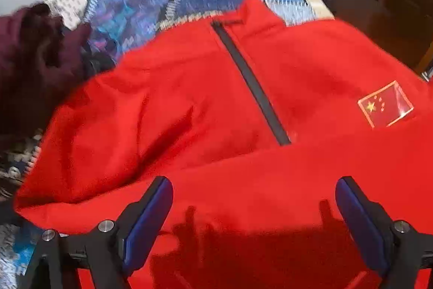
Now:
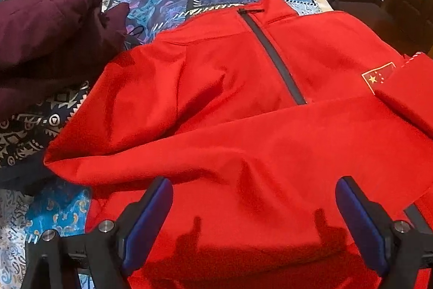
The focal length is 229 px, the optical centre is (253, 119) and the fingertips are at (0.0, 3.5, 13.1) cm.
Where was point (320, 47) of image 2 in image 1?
[308, 67]
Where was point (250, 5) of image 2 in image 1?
[228, 14]
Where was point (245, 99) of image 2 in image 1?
[216, 137]
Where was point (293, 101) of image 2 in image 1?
[273, 137]
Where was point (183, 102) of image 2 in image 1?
[146, 144]
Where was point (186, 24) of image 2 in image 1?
[154, 41]
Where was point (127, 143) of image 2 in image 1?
[88, 193]
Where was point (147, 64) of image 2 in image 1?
[106, 99]
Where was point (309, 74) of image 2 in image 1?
[294, 102]
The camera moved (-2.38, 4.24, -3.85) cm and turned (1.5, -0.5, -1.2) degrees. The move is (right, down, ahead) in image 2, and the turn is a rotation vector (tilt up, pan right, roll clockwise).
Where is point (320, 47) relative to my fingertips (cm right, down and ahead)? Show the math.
Match in image 1: (308, 67)
Lens distortion: too large to triangulate
Estimated depth ~ 26.0 cm
Right of the camera ~ 8.1 cm
Down from the camera ~ -8.7 cm
Offset = (right, down, depth) - fingertips = (8.1, -8.7, 26.0) - (0.0, 3.5, 13.1) = (8.1, -12.2, 12.9) cm
Would closing now pinch that exact spot? no
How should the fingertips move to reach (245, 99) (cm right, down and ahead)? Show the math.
Match in image 1: (216, 137)
Lens distortion: small
Corrected for the turn = (216, 137) rotated by (-1.5, 0.5, 1.2) degrees = (218, 142)
Parallax in y = 142 - 99 = 43 px
Pixels from centre = 142 - 119 = 23 px
Depth = (focal length * move down - pixels from centre * move ahead) / parallax = (229 * 4.24 - 23 * (-3.85)) / 43 = (970.96 - (-88.55)) / 43 = 1059.51 / 43 = 24.6 cm
Right of the camera = (x - centre x) * depth / focal length = (245 - 253) * 24.6 / 229 = -0.9 cm
Down from the camera = (y - centre y) * depth / focal length = (99 - 119) * 24.6 / 229 = -2.1 cm
Offset = (right, down, depth) - fingertips = (-0.9, -2.1, 24.6) - (0.0, 3.5, 13.1) = (-0.9, -5.6, 11.5) cm
Would closing now pinch that exact spot? no
